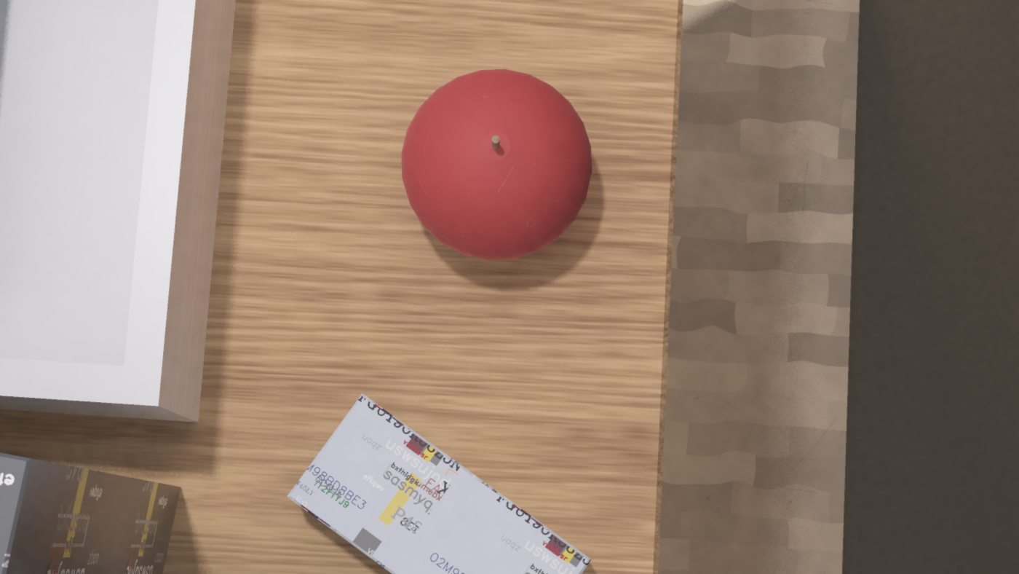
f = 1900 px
Question: Estimate the distance that separates the box located at (421,505) and the surface at (376,299).
Answer: approximately 3.2 inches

Question: Tell me the distance from the viewpoint to the surface at (156,50).
Answer: approximately 23.7 inches

Question: From where the camera stands, is the surface at (431,572) or the surface at (966,199) closer?
Answer: the surface at (431,572)

Question: Would you say the box located at (421,505) lies more than 13 inches from where the camera is?
Answer: yes

